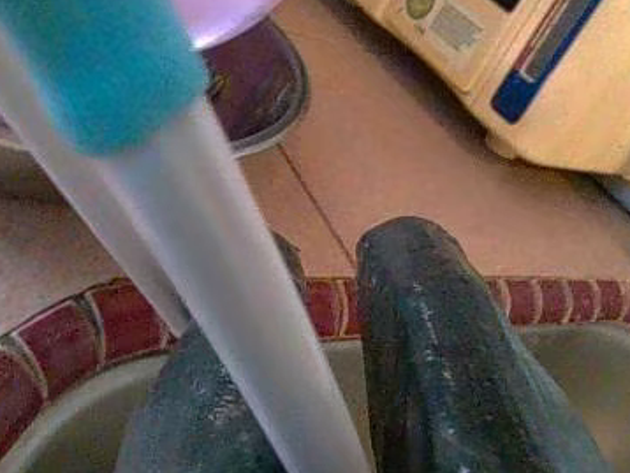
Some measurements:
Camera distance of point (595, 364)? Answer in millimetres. 291mm
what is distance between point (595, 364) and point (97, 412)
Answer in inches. 8.1in
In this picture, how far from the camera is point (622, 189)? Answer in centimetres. 36.7cm
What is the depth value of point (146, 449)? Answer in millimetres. 60mm
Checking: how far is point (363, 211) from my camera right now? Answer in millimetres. 255mm
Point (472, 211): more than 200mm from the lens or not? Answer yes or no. Yes
